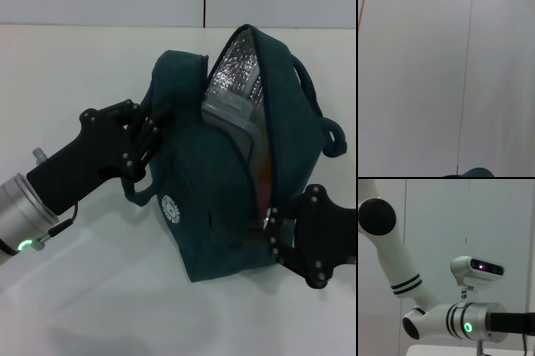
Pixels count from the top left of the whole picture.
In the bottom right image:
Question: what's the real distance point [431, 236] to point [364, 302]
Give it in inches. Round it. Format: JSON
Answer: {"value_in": 20}

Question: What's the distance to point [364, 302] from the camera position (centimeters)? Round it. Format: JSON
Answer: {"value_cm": 139}

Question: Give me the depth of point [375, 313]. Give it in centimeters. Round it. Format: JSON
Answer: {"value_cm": 139}

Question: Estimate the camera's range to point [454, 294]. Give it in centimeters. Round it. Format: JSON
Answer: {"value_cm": 136}

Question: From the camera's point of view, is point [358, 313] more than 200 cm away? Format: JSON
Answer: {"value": false}

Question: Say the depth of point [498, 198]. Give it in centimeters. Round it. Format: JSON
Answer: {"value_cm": 136}

